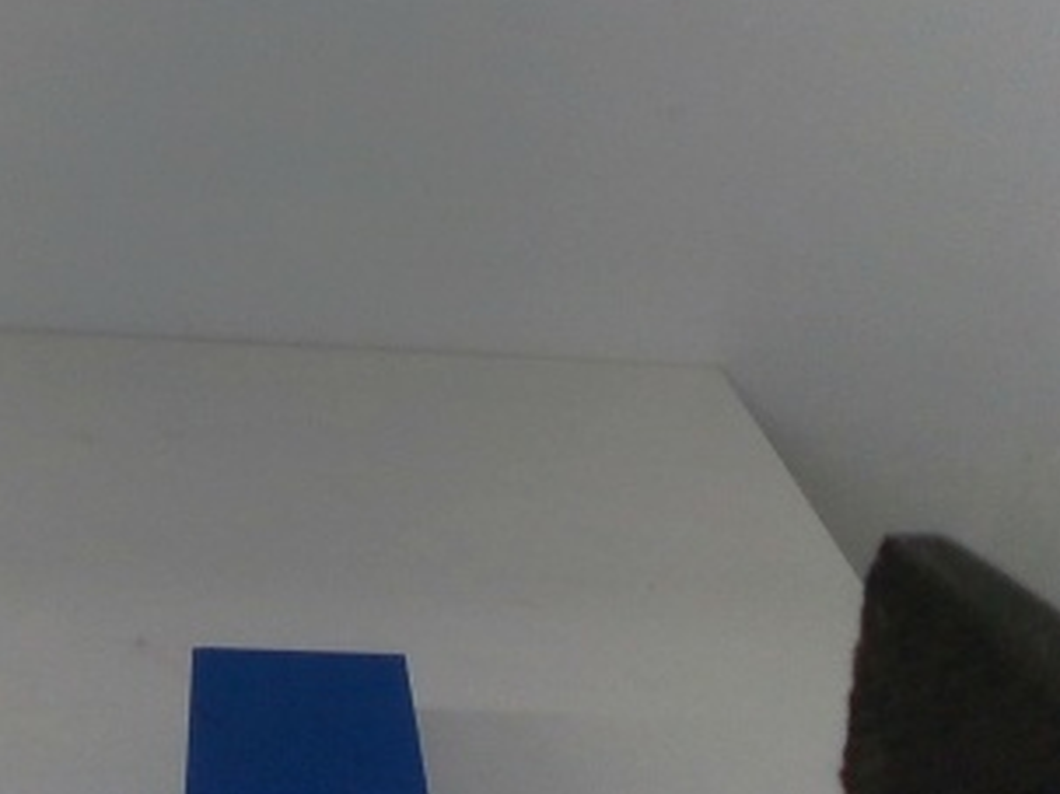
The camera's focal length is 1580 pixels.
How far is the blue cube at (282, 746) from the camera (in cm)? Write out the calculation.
Actual size ≈ 5.0 cm
Edges: (187, 746), (421, 746)
Apparent size = 421 − 187 = 234 px
Distance = focal length × actual size / apparent size = 1580 × 5.0 / 234 = 33.8 cm
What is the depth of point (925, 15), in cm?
64.3
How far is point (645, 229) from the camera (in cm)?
66.8
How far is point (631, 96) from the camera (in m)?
0.650
